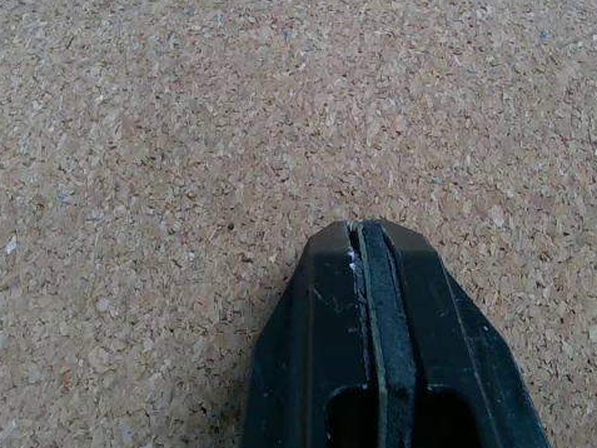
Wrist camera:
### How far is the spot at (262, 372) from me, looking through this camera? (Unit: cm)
Depth: 6.7 centimeters.

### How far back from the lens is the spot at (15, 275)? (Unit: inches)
It's 4.1 inches away.

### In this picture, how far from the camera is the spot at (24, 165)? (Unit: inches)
Close to 4.4 inches.

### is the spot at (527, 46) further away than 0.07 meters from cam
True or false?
true

